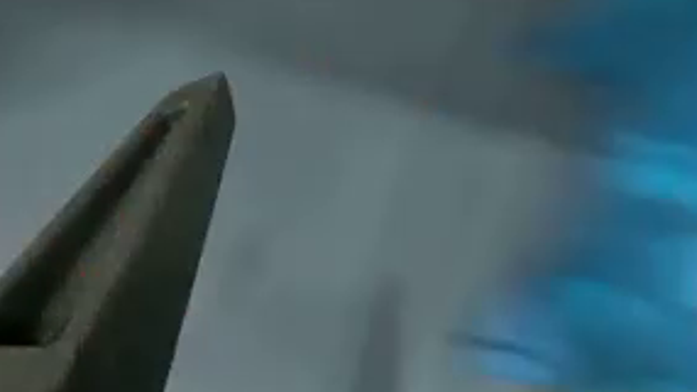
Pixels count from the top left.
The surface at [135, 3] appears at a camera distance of 0.344 m.
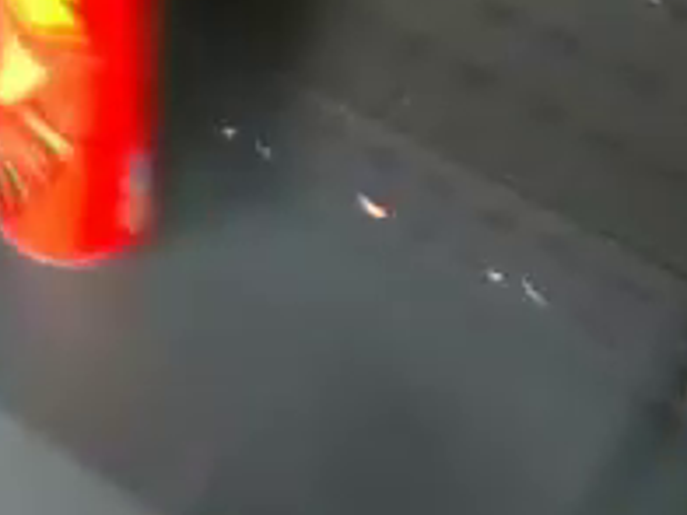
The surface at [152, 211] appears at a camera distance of 0.446 m.
